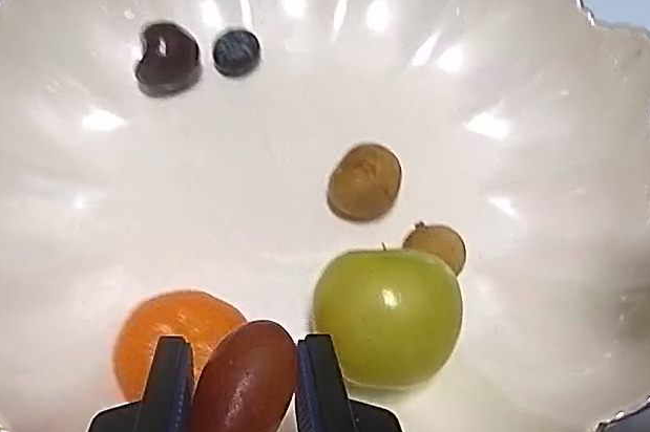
[request] Which side of the dark cherry at pixel [171, 63] would I tap, right or left as seen in the image, to move it farther from the green apple?
1. left 2. right
[reply] 2. right
[request] If someone pokes the right side of the green apple from the camera's perspective, does it slide farther or closer with respect to the dark cherry at pixel [171, 63]?
1. farther 2. closer
[reply] 2. closer
[request] If the photo is cropped starting at the lower edge, would the green apple be removed before the dark cherry at pixel [171, 63]?
1. no 2. yes
[reply] 2. yes
[request] To protect a centred gripper from the scalloped white bowl at pixel [48, 195], on which side should a bumper pad go, left or right?
1. right 2. left
[reply] 2. left
[request] To get the scalloped white bowl at pixel [48, 195] out of the picture by the shortest sideways route, do I slide it left or right?
1. left 2. right
[reply] 1. left
[request] If the camera's near clipping plane were pushed steadily outward, which of the dark cherry at pixel [171, 63] or the red tomato at pixel [247, 385] would get clipped first?
1. the dark cherry 2. the red tomato
[reply] 2. the red tomato
